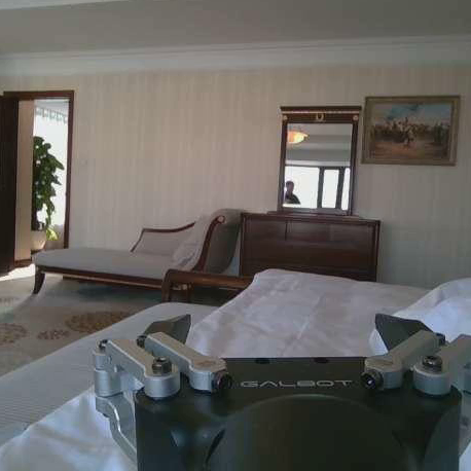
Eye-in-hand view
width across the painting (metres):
0.78
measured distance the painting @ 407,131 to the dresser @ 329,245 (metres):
1.27
